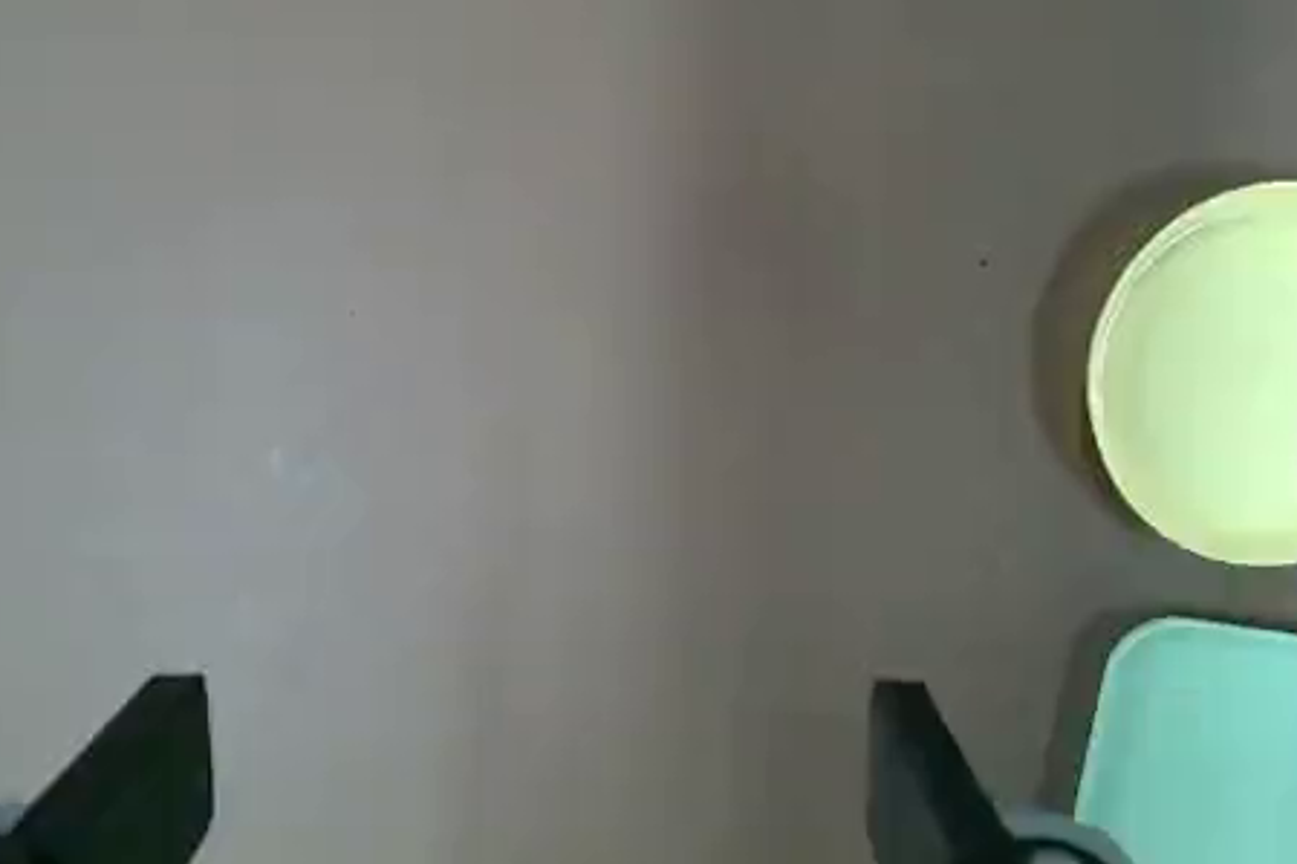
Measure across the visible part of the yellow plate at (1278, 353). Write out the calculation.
Actual size ≈ 18.5 cm
Opposite edges: (1275, 183), (1275, 564)
Size in pixels = 564 − 183 = 381 px
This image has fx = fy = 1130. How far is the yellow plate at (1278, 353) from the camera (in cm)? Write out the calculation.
Distance = focal length × actual size / size in pixels = 1130 × 18.5 / 381 = 54.9 cm
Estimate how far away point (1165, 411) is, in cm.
54.4
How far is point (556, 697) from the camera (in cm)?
54.8
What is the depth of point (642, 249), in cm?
52.8
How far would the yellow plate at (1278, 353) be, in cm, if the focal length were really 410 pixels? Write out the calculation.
Distance = focal length × actual size / size in pixels = 410 × 18.5 / 381 = 19.9 cm
